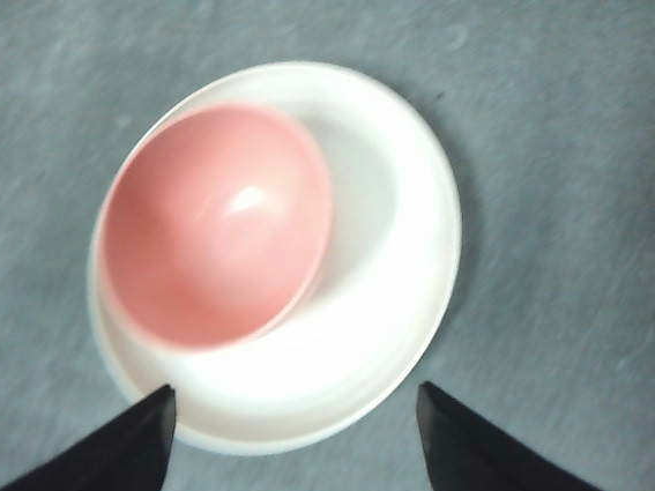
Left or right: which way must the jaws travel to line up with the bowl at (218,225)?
Left.
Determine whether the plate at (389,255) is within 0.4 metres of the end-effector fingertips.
Yes.
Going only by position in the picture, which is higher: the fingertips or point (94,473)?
The fingertips.
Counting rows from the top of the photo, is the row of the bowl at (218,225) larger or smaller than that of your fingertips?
Smaller.
